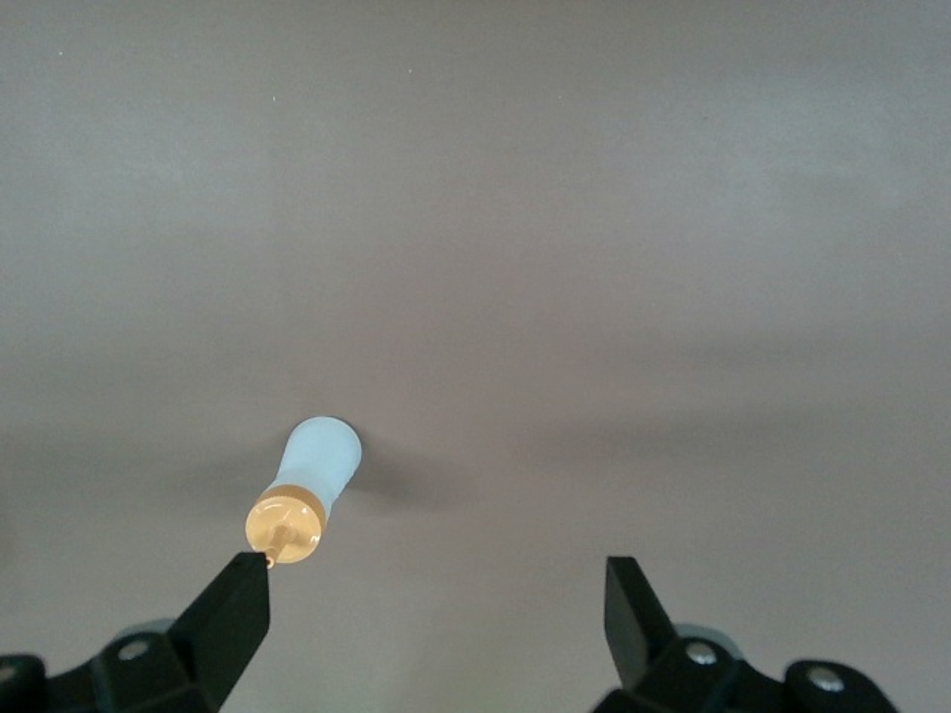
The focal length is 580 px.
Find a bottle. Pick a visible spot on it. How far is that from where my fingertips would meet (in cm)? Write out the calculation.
Where the fingertips would meet: pixel (441, 568), depth ≈ 16.4 cm
Bottle: pixel (286, 526), depth ≈ 40.1 cm
Forward = object depth - fingertip depth = 40.1 - 16.4 = 23.7 cm
Right of the fingertips ≈ -12.5 cm
Down from the fingertips ≈ 5.8 cm
Total distance = sqrt(forward^2 + right^2 + down^2) = sqrt(23.7^2 + (-12.5)^2 + 5.8^2) = 27.4 cm
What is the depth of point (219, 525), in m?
0.571
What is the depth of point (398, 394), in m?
0.549
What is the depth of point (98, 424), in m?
0.544
